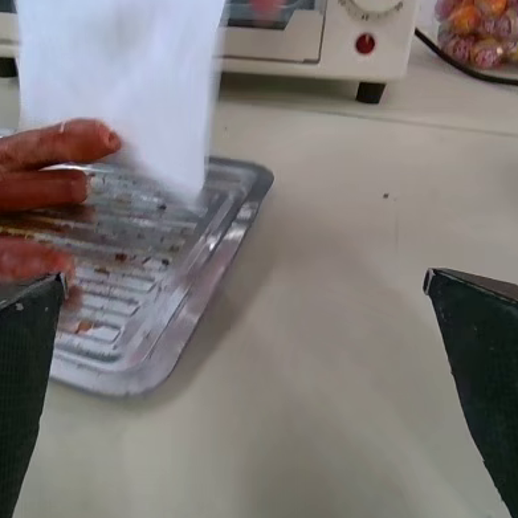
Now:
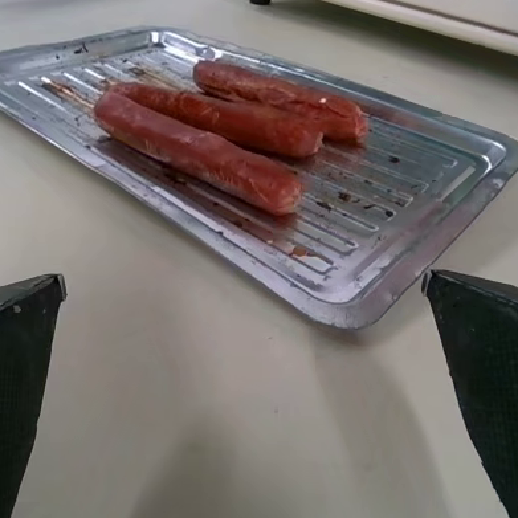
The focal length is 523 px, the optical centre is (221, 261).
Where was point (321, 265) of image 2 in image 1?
[109, 334]
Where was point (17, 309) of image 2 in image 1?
on the gripper
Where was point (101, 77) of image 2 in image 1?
out of view
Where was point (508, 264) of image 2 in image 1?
[279, 279]
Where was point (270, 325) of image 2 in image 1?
[67, 414]
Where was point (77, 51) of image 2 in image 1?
out of view
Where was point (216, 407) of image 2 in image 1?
out of view
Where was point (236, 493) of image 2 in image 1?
out of view
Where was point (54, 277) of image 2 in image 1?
on the gripper
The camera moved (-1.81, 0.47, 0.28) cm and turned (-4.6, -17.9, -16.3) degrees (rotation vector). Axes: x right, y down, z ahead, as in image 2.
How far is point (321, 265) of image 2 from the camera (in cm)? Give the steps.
Same point in image 1: (109, 334)
Lens distortion: small
Without the rotation = (109, 334) rotated by (4.6, 17.9, 16.3) degrees = (263, 280)
Shift in x = 263 - 321 = -58 px
Pixels from centre = 263 - 221 = 42 px
Depth = (focal length × move right - pixels from centre × move ahead) / shift = (523 × (-1.81) - 42 × 0.28) / (-58) = (-946.63 - 11.76) / (-58) = -958.39 / (-58) = 16.5 cm
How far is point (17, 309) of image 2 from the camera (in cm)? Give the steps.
Same point in image 1: it moves with the camera, so can't triangulate
Estimated depth ≈ 8.0 cm
